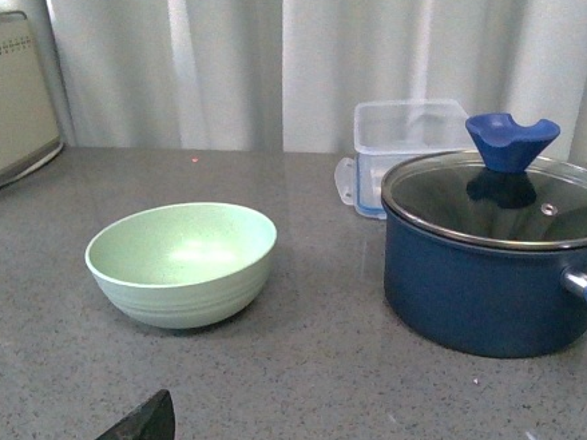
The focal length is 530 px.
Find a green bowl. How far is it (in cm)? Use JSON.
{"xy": [182, 265], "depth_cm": 42.7}
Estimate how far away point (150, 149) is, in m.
0.777
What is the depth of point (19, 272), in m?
0.462
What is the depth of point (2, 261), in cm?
48.1
